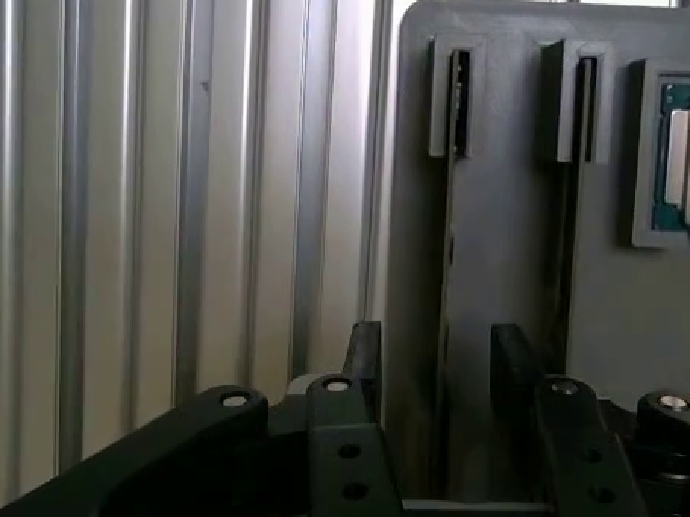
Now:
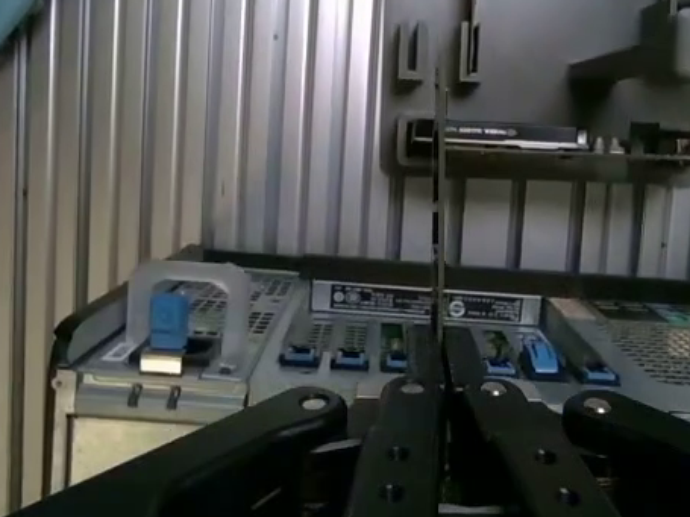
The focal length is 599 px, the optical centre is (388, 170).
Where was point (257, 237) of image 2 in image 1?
out of view
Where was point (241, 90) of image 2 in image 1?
hidden
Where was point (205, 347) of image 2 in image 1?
out of view
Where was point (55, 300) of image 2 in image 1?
out of view
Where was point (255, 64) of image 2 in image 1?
hidden
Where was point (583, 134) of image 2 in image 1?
out of view
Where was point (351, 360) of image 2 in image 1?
out of view
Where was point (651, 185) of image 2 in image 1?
out of view
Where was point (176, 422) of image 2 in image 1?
out of view
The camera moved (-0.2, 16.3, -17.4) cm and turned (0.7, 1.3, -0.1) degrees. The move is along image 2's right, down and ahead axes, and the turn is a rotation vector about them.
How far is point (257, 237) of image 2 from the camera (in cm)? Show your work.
In image 1: out of view, so can't triangulate
Estimated depth ≈ 37.9 cm
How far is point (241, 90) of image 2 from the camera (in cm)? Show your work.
In image 1: hidden, so can't triangulate
Estimated depth ≈ 37.4 cm
